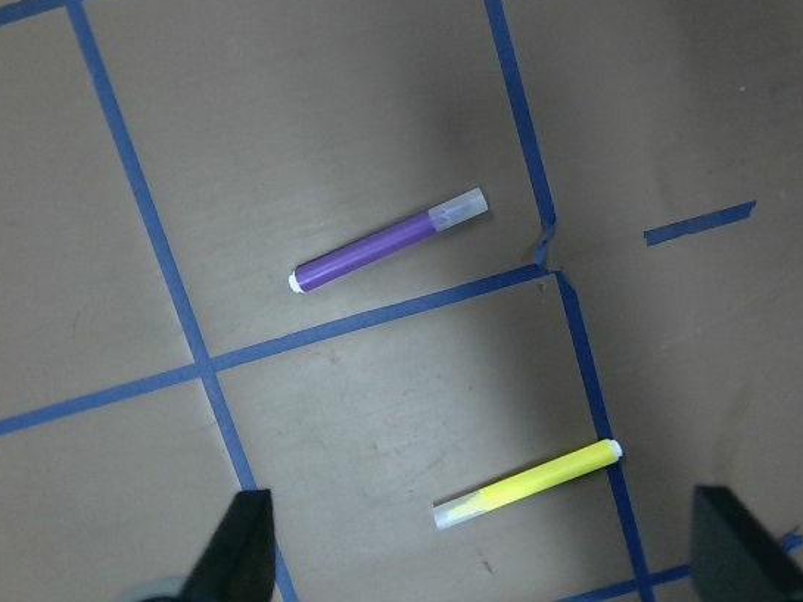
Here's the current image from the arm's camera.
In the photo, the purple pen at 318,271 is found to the left of the gripper.
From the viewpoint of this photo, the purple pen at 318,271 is 42.4 cm away.
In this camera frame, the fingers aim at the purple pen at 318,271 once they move up.
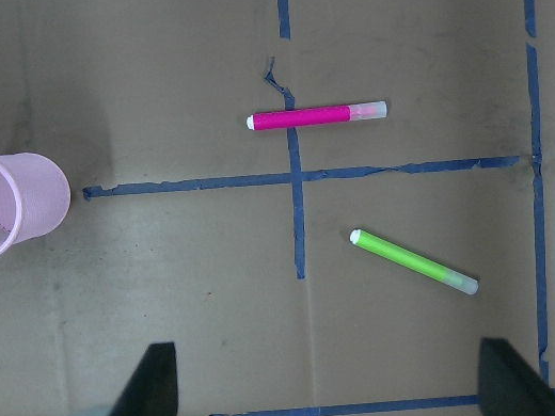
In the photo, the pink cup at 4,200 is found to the left of the gripper.
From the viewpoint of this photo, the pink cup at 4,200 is 47.8 cm away.
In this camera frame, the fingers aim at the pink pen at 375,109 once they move up.
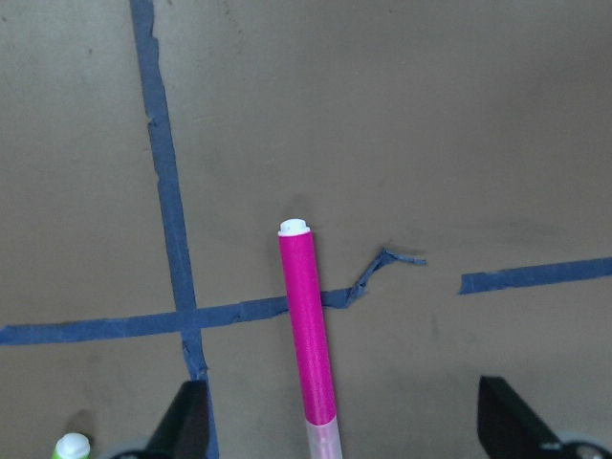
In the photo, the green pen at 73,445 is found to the left of the gripper.
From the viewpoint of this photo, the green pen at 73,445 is 20.9 cm away.
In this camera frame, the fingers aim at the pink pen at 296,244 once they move up.
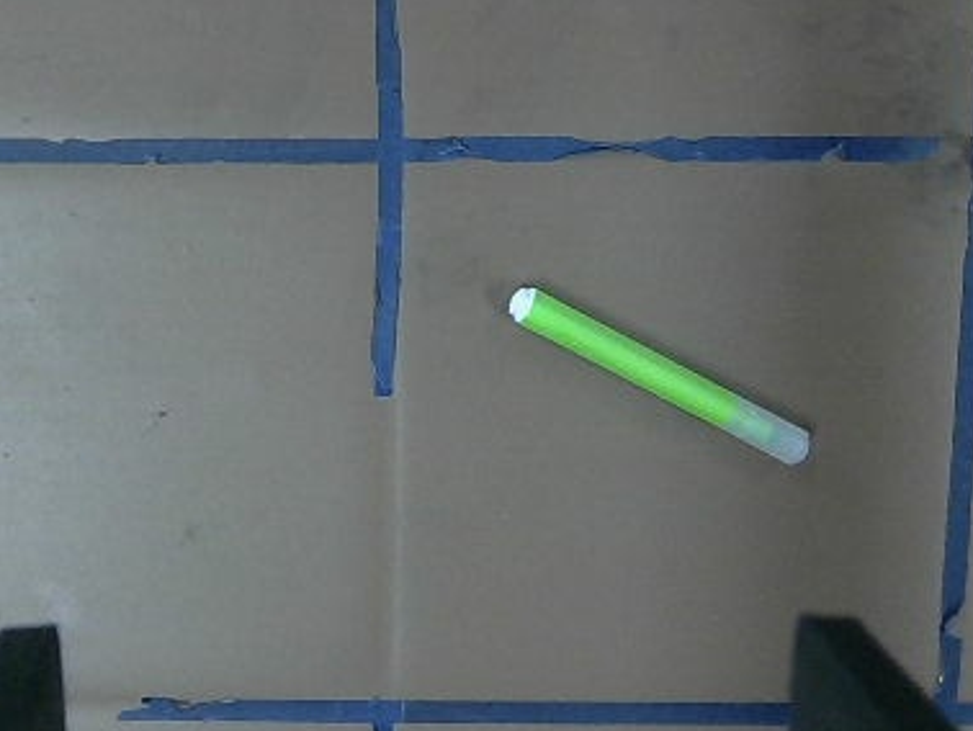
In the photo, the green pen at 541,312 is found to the right of the gripper.
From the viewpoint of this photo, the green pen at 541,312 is 47.6 cm away.
